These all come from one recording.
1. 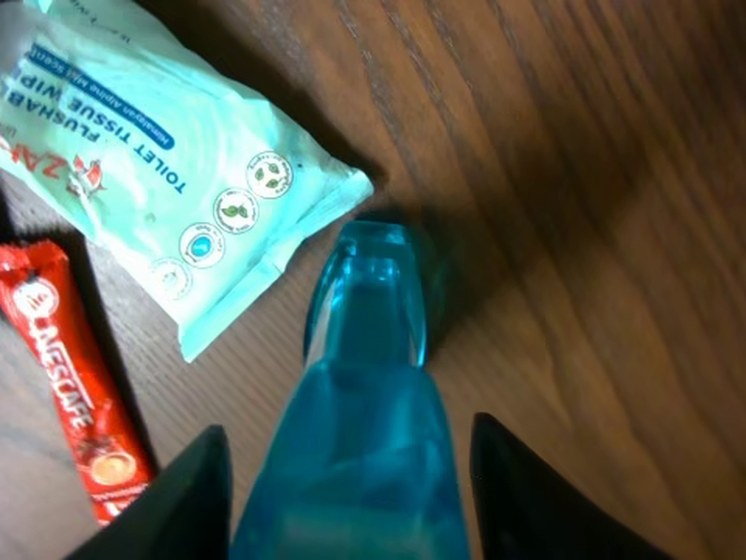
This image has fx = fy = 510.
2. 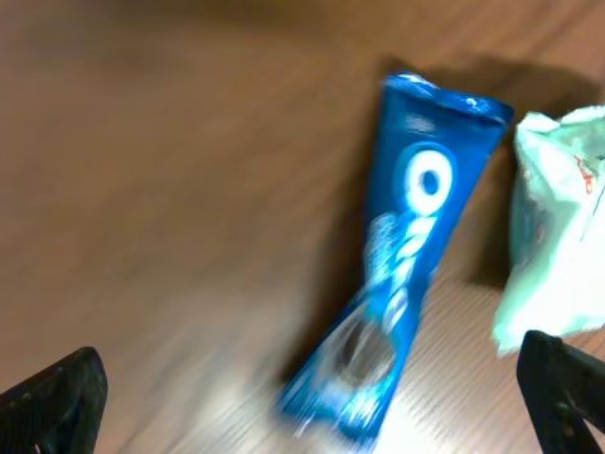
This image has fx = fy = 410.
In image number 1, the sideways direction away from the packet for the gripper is right.
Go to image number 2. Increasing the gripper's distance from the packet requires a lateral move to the left.
